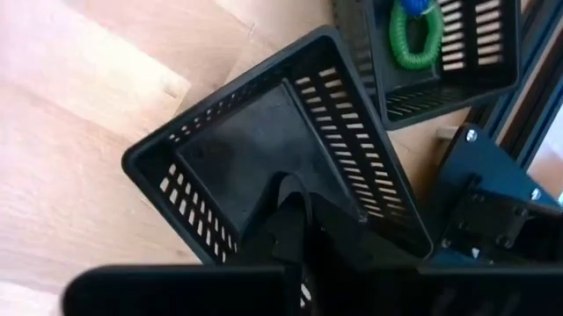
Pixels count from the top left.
Input: When you look at this photo, can you tell me which of the two, the green coil at (x=413, y=39) or the spot at (x=130, y=54), is positioned farther away from the camera that took it?
Output: The green coil at (x=413, y=39)
Input: When you look at this photo, can you tell me which of the two, the spot at (x=274, y=200) or the spot at (x=116, y=175), is positioned farther away from the camera that took it?
Output: The spot at (x=274, y=200)
Input: When you look at this photo, can you tell me which of the two, the spot at (x=59, y=68) or the spot at (x=498, y=56), is positioned farther away from the camera that took it?
Output: The spot at (x=498, y=56)
Input: Looking at this photo, what's the depth of the spot at (x=170, y=231)? Answer in m.
Output: 0.174 metres
Input: How far back from the lens is the spot at (x=126, y=59)? Answer in m.
Output: 0.153 metres
Input: Checking: how far is the green coil at (x=413, y=39) from the spot at (x=126, y=59)? Answer in m.
Output: 0.194 metres
Input: Measure the spot at (x=274, y=200) to the spot at (x=59, y=68), straight line. Answer in m.
Output: 0.140 metres
